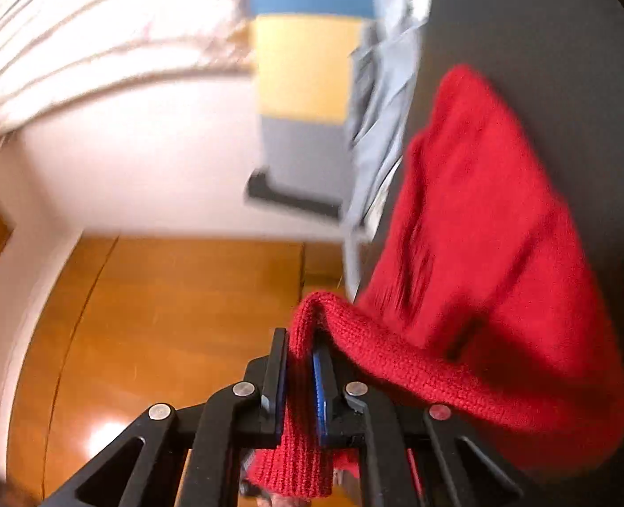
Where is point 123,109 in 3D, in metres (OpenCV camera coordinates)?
(-0.949, -0.742, 1.002)

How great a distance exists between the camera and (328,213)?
1.28 meters

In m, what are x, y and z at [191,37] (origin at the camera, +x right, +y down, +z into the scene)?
(-0.441, -0.826, 0.716)

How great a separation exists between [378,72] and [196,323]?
136.6 centimetres

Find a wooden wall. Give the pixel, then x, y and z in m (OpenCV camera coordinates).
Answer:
(171,306), at (-0.780, 0.297, 1.364)

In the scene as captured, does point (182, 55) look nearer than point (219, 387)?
Yes

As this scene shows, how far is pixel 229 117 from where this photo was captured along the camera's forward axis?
111.0 cm

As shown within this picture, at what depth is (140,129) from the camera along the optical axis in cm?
110.2

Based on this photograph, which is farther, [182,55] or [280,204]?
[280,204]

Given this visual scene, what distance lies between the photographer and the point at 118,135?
1109mm

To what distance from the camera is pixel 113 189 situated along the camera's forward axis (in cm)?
137.9

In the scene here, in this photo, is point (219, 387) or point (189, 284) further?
point (189, 284)

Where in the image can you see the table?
[562,40]

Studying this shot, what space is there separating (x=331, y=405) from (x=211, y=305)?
4.771ft

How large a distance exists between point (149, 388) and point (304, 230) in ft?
4.16

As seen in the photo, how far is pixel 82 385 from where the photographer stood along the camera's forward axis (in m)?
0.98

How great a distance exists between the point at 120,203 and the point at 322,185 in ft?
4.50

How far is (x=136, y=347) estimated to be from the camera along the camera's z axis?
1188mm

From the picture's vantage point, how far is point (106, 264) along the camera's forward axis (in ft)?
4.93
